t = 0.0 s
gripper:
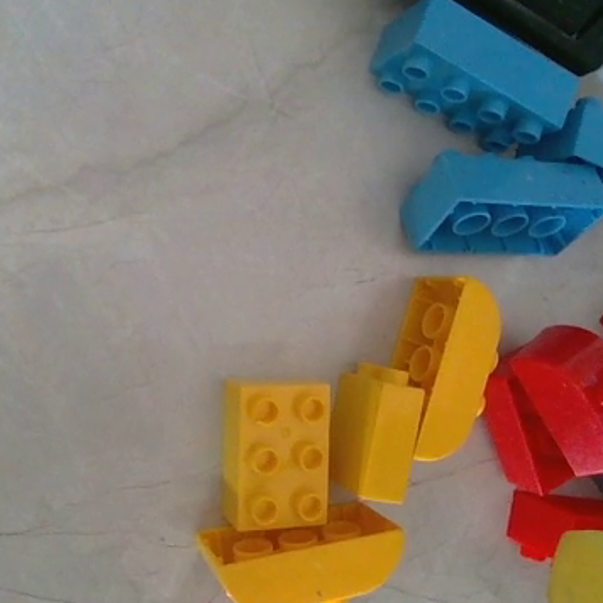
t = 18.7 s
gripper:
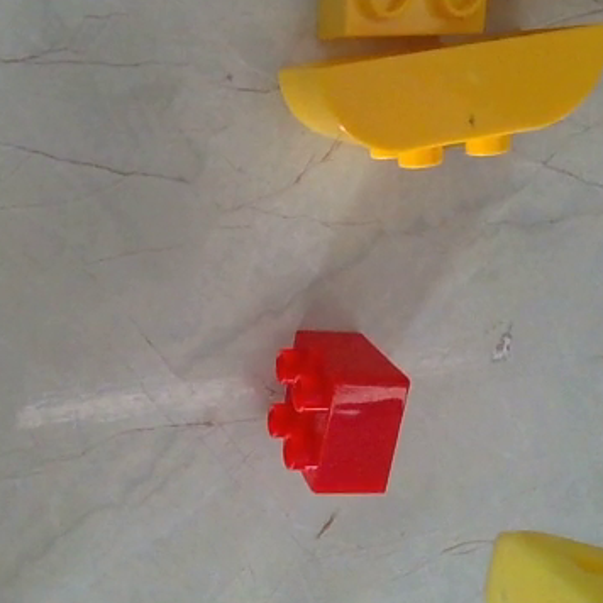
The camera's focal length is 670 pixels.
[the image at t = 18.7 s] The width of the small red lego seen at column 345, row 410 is 3.3 cm.
